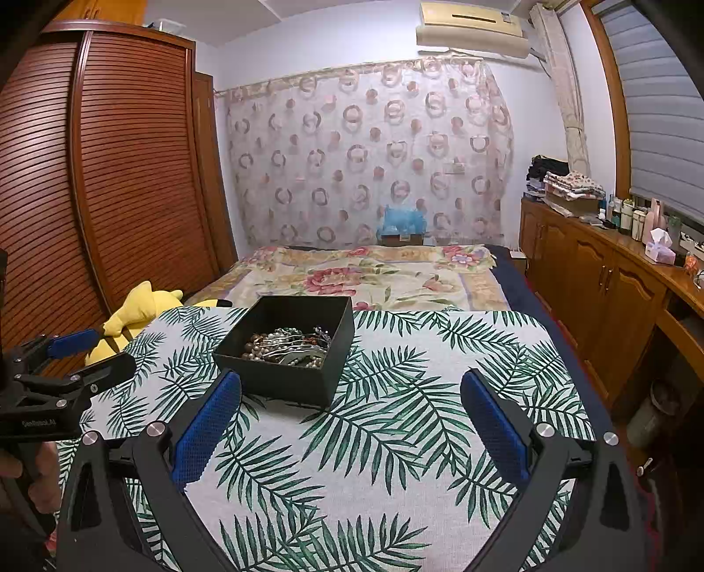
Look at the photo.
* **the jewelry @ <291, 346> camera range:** 317 millimetres
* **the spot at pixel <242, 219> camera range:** 2280 millimetres
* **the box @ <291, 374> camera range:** 241 millimetres
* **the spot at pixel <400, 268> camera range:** 1251 millimetres
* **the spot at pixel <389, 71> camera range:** 1499 millimetres
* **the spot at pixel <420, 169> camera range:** 1854 millimetres
